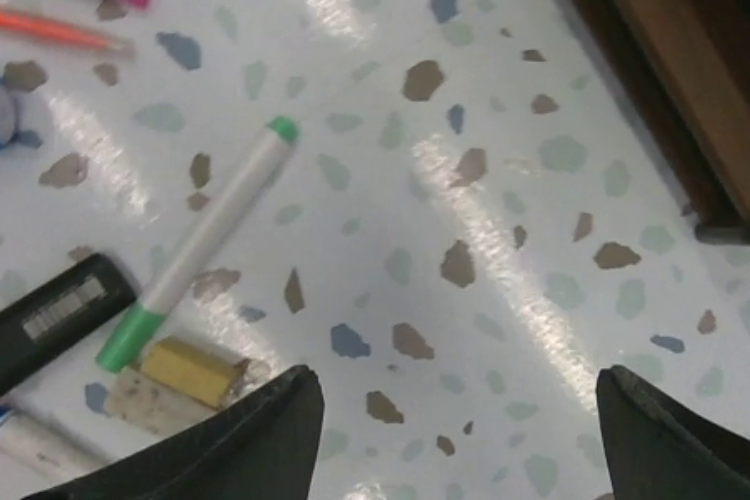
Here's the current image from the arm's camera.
Input: How far must the end effector move forward until its tips are level with the highlighter near (14,344)?
[A] 0.064 m
[B] 0.135 m
Output: [A]
Input: How much further along its pointing direction must the tool tip go to reach the level of the green-tipped white pen near (270,152)?
[A] 0.188 m
[B] 0.129 m
Output: [B]
Input: Lateral offset, tool tip to the green-tipped white pen near (270,152)?
[A] right: 0.075 m
[B] left: 0.075 m
Output: [B]
